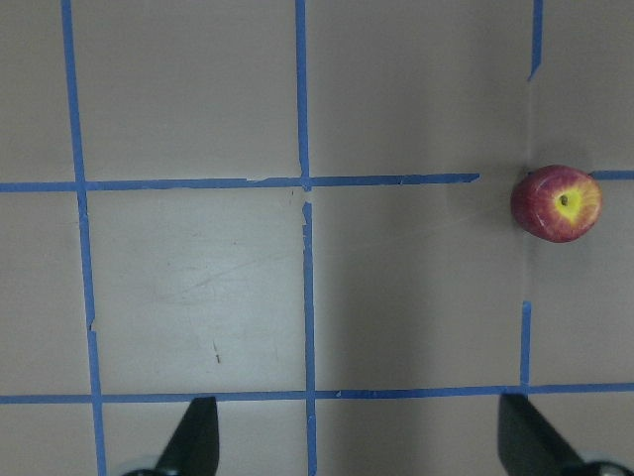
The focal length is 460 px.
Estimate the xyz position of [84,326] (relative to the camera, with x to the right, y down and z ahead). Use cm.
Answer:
(-25.9, 9.6, 50.7)

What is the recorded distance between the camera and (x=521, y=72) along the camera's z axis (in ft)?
1.562

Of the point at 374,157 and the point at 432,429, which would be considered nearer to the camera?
the point at 374,157

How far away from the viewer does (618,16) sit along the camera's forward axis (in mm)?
469

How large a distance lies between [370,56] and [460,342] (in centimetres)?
32.3

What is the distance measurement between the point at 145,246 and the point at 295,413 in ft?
0.818

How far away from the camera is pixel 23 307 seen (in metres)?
0.504

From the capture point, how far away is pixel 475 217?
0.494 m

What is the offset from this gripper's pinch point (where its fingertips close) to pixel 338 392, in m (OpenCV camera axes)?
(0.009, 0.114, 0.357)

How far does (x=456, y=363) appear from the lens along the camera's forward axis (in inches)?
20.20

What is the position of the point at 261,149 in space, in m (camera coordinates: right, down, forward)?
(-0.062, -0.096, 0.485)

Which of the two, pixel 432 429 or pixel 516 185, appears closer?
pixel 516 185

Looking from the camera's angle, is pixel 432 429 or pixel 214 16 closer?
pixel 214 16

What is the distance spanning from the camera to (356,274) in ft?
1.644

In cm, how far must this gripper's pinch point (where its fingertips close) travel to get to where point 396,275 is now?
34.9

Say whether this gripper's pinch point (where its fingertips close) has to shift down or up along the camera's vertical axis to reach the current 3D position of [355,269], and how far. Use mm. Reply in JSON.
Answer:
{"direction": "up", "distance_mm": 25}

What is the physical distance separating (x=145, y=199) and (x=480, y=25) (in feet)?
1.293

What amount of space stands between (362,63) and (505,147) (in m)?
0.175

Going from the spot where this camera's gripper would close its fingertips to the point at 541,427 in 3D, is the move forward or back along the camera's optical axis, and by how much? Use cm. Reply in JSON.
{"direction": "back", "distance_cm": 3.9}

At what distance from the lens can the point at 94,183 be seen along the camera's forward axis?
489 mm

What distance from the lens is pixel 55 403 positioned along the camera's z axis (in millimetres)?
517

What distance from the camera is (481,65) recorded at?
18.70 inches

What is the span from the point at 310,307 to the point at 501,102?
0.975 feet

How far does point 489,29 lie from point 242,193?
0.307 meters

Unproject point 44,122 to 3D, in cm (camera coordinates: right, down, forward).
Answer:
(-28.9, -12.3, 48.0)
